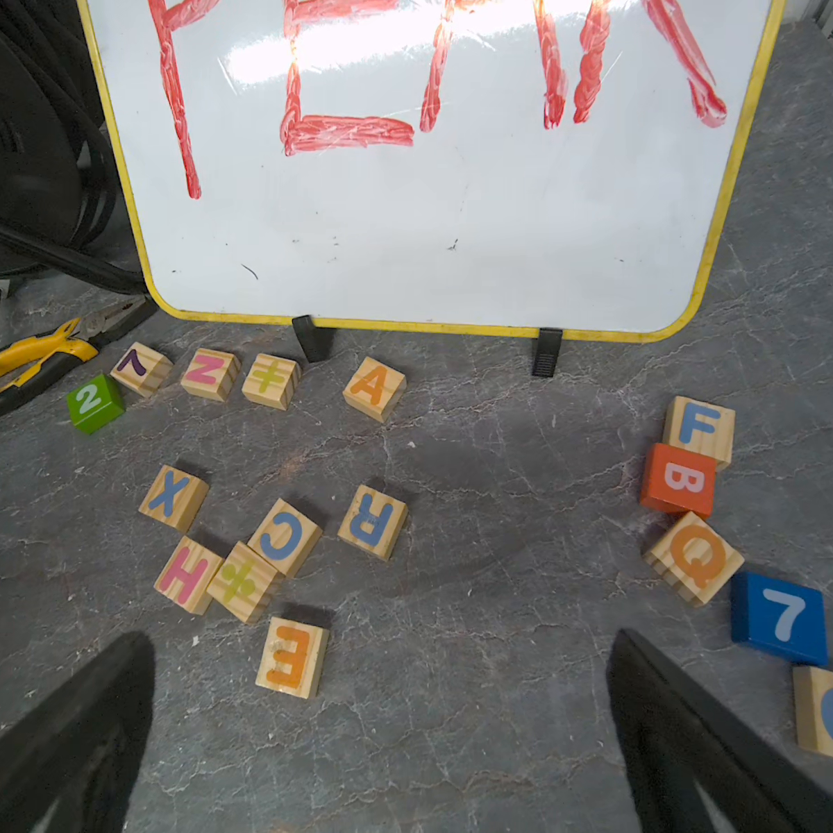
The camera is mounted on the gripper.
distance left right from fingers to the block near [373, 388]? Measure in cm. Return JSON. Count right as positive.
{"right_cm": -0.7}
